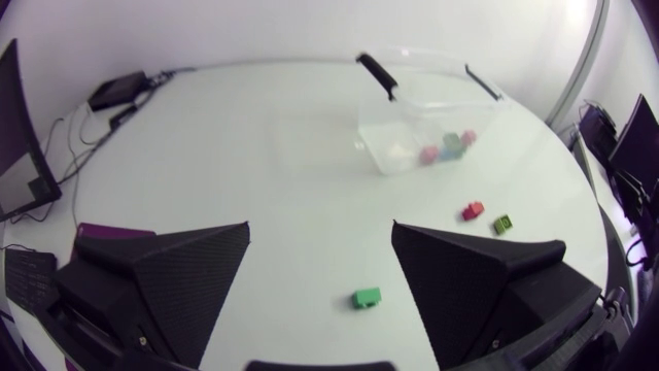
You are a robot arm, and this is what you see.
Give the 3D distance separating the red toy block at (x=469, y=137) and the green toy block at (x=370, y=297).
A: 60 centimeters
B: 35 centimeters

B: 35 centimeters

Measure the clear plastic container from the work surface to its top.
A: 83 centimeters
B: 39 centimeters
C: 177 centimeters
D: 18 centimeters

D: 18 centimeters

